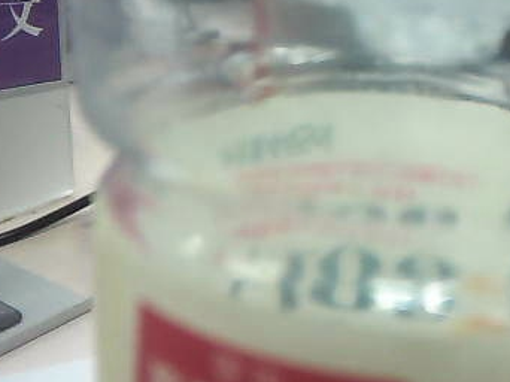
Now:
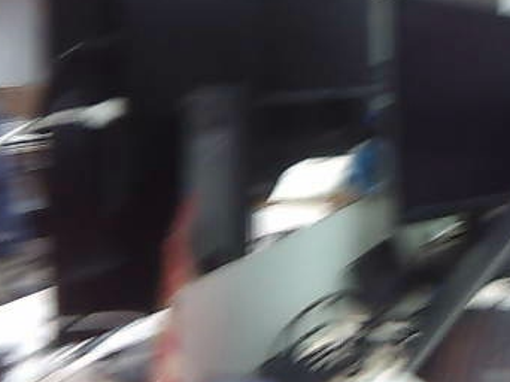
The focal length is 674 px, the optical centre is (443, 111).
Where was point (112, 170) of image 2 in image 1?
out of view
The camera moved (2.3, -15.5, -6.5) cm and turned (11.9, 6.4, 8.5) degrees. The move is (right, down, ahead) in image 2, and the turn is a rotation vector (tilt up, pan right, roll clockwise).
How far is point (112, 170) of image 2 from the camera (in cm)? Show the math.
In image 1: out of view, so can't triangulate
Depth by eye ≈ 77.9 cm
